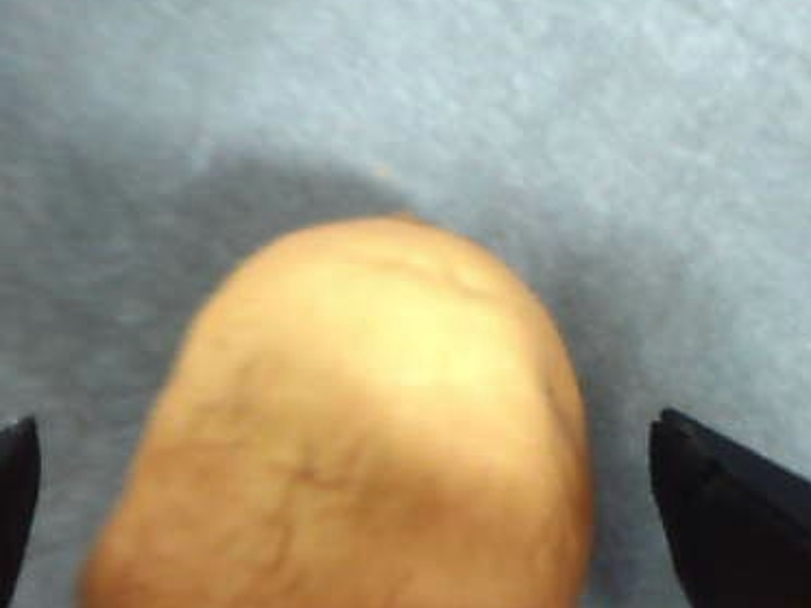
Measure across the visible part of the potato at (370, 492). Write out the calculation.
Physical span ≈ 5.8 cm
Edge pixels: (123, 492), (589, 492)
Apparent span = 589 − 123 = 466 px
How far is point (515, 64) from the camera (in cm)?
17.5
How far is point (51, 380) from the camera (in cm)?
17.5
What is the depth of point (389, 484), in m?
0.113
